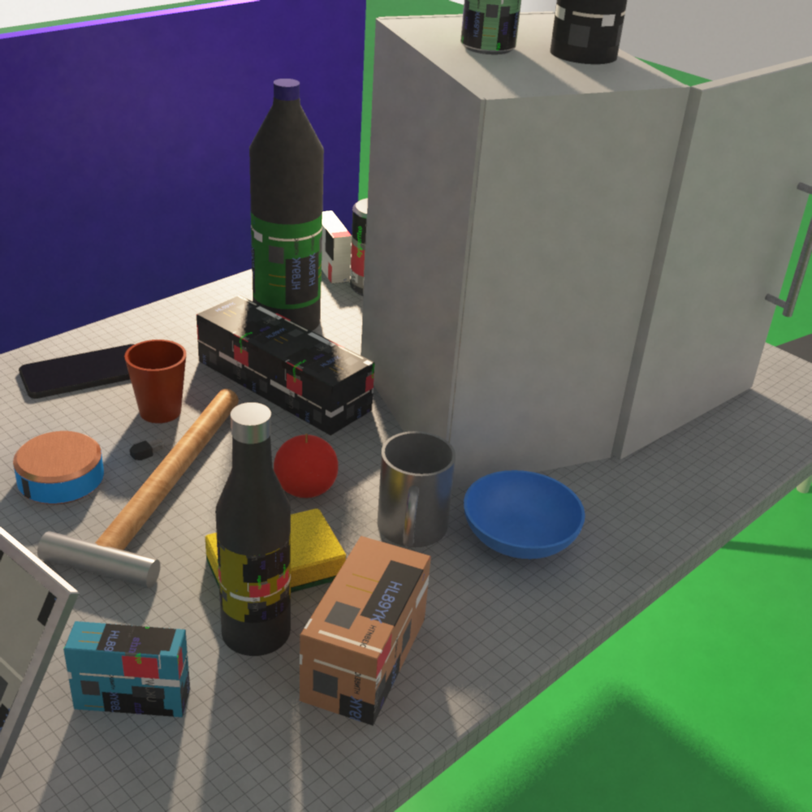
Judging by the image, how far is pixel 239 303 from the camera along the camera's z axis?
1.26m

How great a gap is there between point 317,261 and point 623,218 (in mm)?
449

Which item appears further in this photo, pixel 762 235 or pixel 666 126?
pixel 762 235

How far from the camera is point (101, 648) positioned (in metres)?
0.80

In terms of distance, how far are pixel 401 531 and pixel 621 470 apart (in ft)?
0.92

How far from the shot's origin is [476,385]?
1032 mm

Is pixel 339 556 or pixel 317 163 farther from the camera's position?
pixel 317 163

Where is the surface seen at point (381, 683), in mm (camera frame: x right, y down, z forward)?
(-20, 220, 829)

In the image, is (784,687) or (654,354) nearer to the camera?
(654,354)

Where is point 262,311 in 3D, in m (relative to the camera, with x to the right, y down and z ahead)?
(-0.171, -0.113, 1.251)

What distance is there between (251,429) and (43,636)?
0.20m

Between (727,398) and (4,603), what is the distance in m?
0.87

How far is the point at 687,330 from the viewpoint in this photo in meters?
1.12

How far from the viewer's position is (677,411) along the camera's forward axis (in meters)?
1.19

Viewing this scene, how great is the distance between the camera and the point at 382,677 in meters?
0.83

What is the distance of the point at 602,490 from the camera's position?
1.11 meters

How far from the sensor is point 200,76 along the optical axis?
157.4cm
